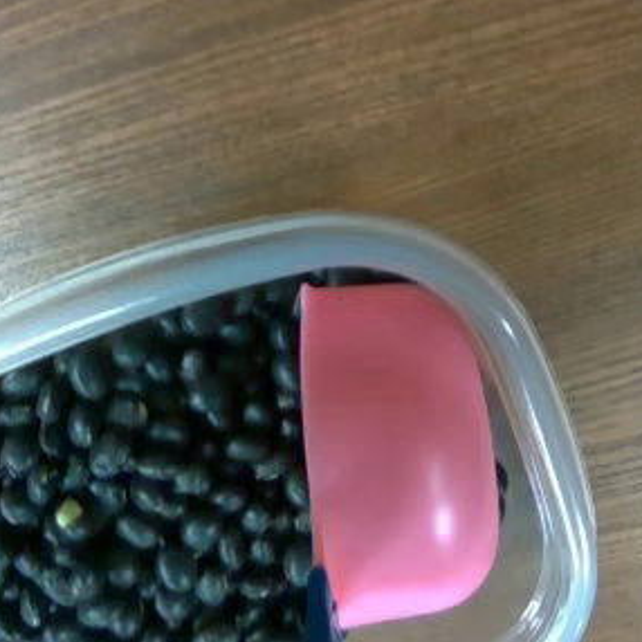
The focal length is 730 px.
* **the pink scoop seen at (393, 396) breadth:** 4 centimeters.
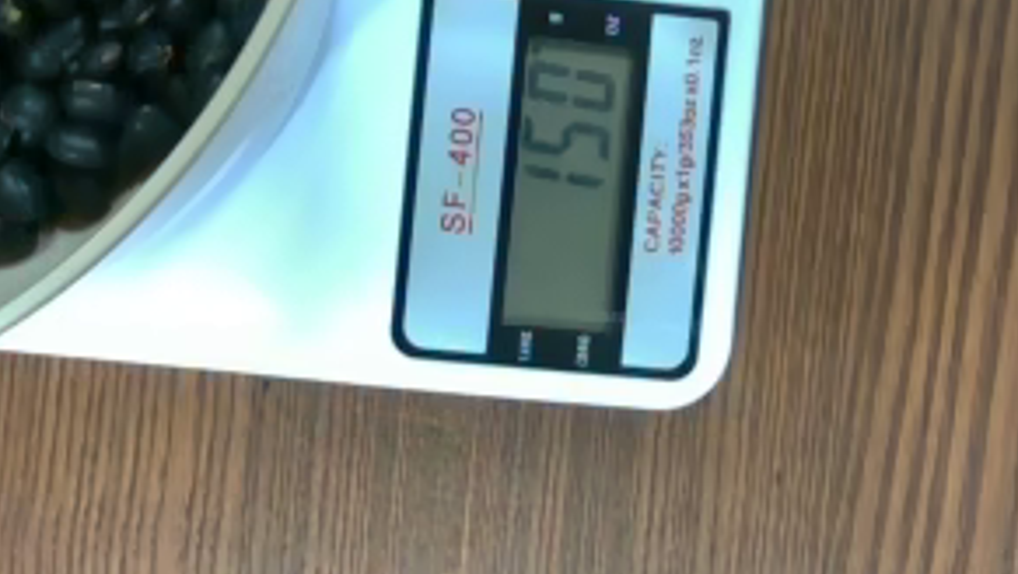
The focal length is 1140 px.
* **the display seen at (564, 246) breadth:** 2 centimeters.
